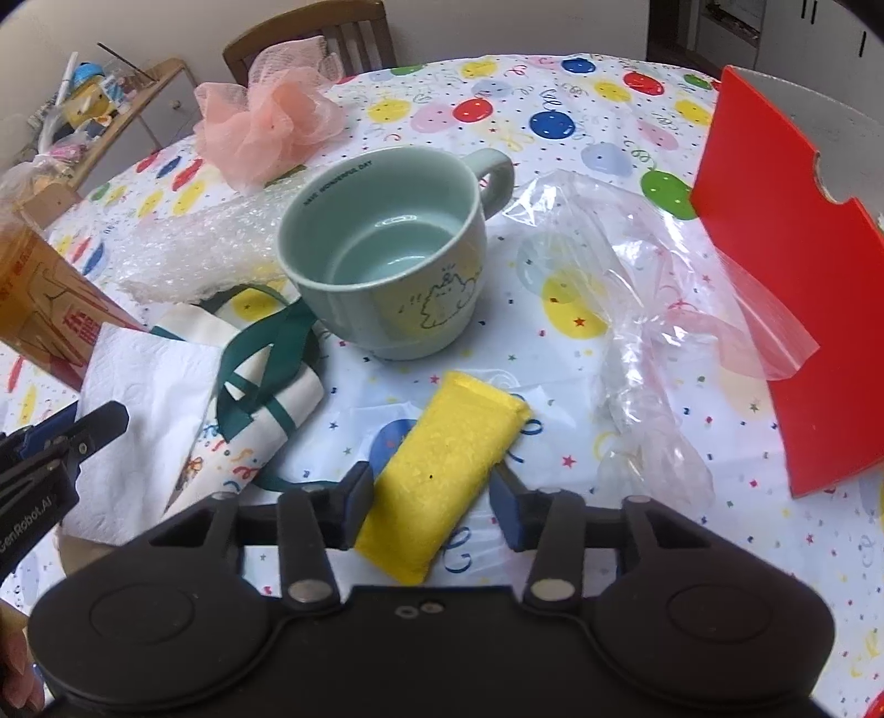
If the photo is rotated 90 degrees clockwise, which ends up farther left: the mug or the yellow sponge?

the yellow sponge

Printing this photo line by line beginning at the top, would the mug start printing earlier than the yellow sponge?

yes

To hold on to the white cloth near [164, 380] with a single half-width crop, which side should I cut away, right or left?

right

